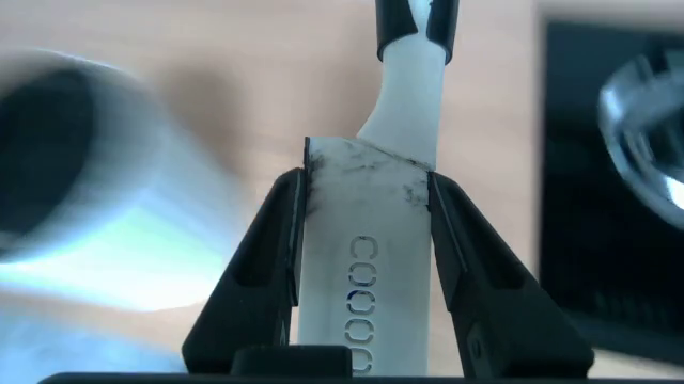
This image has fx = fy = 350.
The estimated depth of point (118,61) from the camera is 54.7 cm.
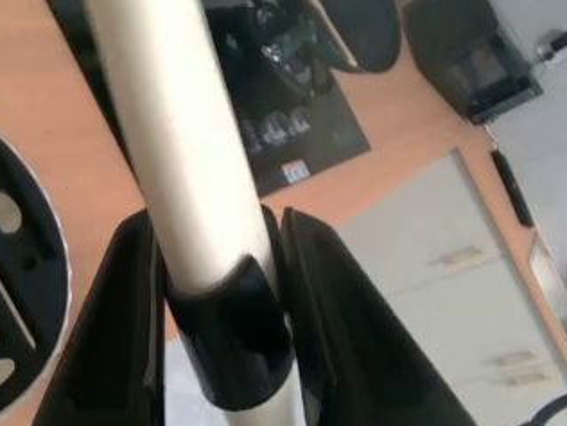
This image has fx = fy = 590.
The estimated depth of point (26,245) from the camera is 22.0 cm.
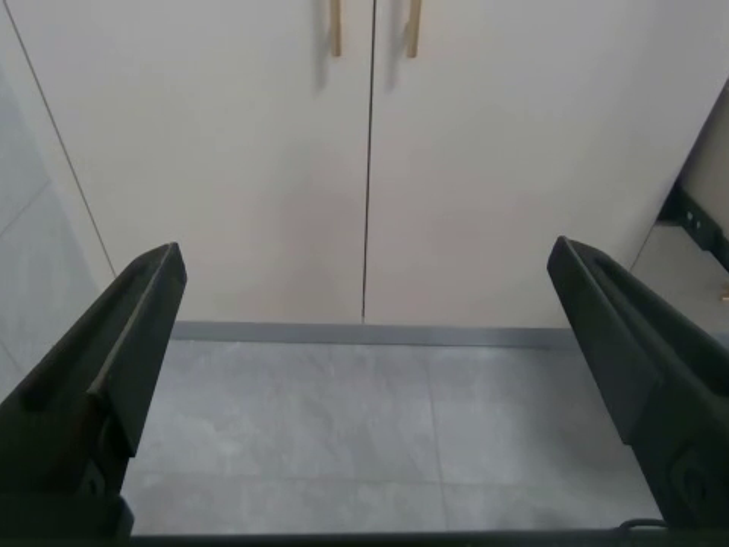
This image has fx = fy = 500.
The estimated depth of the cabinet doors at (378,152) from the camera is 63.6 cm.
